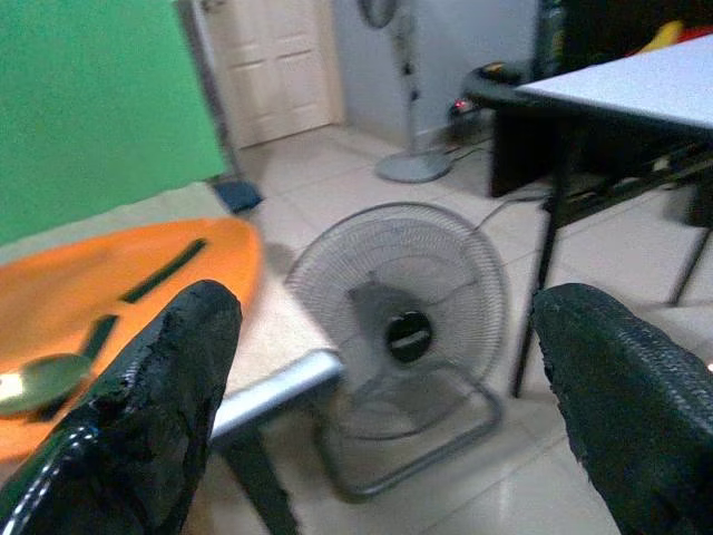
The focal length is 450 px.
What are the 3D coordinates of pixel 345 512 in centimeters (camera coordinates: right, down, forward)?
(-1.6, 45.8, 83.4)

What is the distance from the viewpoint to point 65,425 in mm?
58

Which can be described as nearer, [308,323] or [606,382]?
[606,382]

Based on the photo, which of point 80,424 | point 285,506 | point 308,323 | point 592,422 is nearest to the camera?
point 80,424

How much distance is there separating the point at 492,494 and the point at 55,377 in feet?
2.61

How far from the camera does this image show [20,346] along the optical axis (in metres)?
0.29

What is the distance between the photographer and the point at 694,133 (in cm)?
46.8

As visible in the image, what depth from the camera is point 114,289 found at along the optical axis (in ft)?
1.09

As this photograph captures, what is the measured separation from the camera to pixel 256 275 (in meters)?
0.31

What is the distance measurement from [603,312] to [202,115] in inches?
18.84

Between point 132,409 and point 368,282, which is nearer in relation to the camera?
point 132,409

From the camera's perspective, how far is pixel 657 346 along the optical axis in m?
0.07

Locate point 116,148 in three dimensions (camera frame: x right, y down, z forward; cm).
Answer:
(-23.9, -11.6, 45.5)

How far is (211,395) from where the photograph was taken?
0.08 m

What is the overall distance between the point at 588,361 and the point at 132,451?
0.240 feet

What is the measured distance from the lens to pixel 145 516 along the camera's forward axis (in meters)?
0.06

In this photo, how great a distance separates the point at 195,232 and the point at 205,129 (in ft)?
0.56

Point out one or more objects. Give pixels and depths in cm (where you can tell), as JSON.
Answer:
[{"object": "pedestal fan", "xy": [413, 167]}, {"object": "white door", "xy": [273, 67]}, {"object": "floor fan", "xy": [401, 323], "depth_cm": 75.2}]
